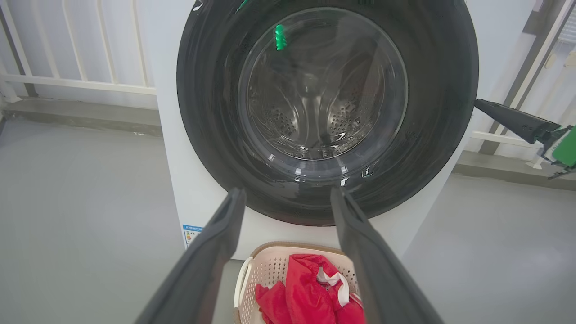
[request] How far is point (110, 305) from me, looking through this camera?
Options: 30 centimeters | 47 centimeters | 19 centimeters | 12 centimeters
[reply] 47 centimeters
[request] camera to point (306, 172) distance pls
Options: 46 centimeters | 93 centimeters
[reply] 46 centimeters
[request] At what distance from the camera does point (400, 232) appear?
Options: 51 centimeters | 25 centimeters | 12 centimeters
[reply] 51 centimeters
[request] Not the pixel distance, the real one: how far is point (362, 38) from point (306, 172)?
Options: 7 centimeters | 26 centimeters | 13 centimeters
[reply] 26 centimeters
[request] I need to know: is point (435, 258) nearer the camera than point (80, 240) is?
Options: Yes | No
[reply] No
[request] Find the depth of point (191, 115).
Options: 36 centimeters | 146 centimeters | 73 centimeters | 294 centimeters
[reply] 36 centimeters
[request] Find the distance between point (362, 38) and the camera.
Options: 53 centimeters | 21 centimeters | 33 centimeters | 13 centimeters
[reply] 33 centimeters
